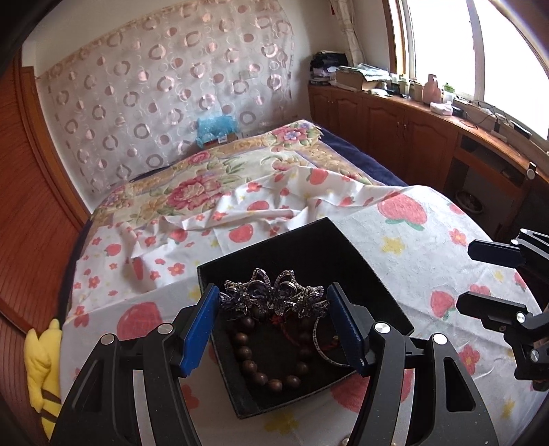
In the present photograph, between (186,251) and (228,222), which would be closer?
(186,251)

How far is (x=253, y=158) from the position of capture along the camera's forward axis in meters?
1.04

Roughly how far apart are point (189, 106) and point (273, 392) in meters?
1.96

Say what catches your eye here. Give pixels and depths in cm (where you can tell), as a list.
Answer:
- brown wooden bead bracelet (254,364)
- jewelled bow-shaped hair clip (275,295): 11.7 cm
- black open box (357,261): 16.1 cm
- thin bangle (321,343)
- yellow plush (43,371)

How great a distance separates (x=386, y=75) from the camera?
110.5cm

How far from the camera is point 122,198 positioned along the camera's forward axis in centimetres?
94.5

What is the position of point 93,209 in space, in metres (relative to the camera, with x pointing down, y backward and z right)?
(-0.237, -1.532, -1.809)

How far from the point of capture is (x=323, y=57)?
1380mm

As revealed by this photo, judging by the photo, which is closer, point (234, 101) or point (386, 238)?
point (386, 238)

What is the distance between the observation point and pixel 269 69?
57.84 inches

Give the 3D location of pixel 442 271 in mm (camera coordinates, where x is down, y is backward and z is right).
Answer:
(45, -187, 197)

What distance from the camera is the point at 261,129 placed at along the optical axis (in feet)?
6.04

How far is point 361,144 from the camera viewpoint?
149.6cm

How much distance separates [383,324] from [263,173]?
0.92m

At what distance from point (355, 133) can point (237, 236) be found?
4.664 ft

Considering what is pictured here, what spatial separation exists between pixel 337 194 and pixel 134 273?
0.70 metres

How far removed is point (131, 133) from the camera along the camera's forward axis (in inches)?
53.83

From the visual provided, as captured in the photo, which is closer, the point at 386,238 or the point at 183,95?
the point at 386,238
